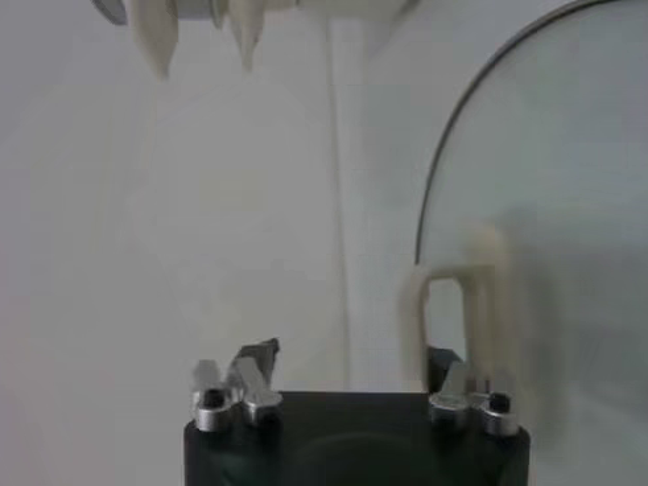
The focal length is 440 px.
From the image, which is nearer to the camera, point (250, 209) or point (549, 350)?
point (549, 350)

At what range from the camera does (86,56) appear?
0.54 meters

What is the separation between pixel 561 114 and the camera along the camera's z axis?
189mm

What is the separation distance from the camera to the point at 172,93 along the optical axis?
21.83 inches

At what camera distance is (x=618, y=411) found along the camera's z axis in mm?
172

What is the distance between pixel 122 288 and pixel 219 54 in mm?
325

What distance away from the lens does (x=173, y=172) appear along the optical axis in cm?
55.8

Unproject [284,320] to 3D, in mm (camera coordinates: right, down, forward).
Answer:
(-53, 104, 587)

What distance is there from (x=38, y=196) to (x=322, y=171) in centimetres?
35.6

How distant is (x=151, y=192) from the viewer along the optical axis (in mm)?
554

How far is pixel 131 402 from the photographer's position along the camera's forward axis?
1.828 ft

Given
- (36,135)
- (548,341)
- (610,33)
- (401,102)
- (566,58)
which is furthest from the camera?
(36,135)

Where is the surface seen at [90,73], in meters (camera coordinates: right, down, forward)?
(-0.290, -0.210, 0.537)

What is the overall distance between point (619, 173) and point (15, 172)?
61.4 cm

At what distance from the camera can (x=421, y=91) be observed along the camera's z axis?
318 millimetres

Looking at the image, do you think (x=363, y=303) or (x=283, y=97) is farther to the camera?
(x=283, y=97)

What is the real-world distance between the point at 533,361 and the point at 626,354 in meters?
0.08
